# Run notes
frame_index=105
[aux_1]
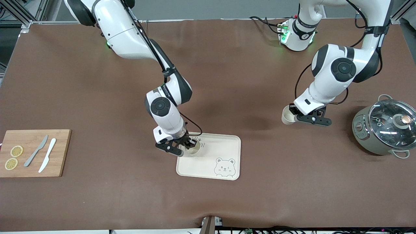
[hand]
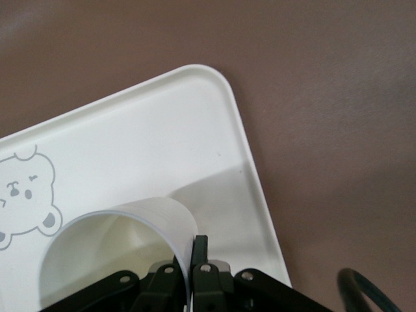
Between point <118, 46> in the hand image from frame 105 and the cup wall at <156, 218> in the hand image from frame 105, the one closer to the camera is the cup wall at <156, 218> in the hand image from frame 105.
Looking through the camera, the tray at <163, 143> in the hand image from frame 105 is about 0.217 m away.
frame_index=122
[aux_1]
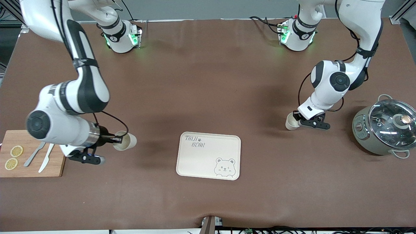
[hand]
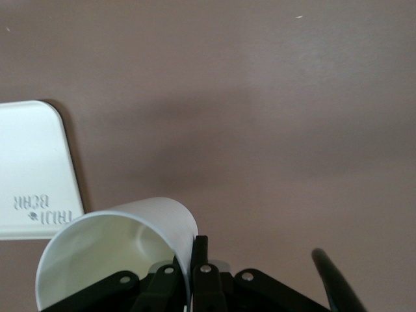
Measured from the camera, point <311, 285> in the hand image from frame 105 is 0.196 m away.
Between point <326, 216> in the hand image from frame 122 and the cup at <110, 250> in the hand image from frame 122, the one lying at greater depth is point <326, 216> in the hand image from frame 122.
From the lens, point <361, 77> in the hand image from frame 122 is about 0.307 m away.
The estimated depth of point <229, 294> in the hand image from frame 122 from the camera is 0.107 m.
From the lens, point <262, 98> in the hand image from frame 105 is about 0.203 m away.
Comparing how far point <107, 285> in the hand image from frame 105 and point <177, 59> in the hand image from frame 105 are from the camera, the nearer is point <107, 285> in the hand image from frame 105.
